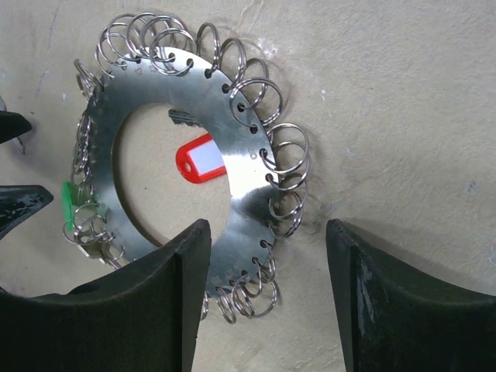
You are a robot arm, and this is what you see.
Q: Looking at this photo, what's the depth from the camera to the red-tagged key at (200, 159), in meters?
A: 0.175 meters
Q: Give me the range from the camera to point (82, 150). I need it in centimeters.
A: 21.7 centimeters
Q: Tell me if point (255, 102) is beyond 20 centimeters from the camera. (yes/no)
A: no
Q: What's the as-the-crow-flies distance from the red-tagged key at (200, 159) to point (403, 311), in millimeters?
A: 131 millimeters
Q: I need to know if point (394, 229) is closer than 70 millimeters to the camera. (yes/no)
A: no
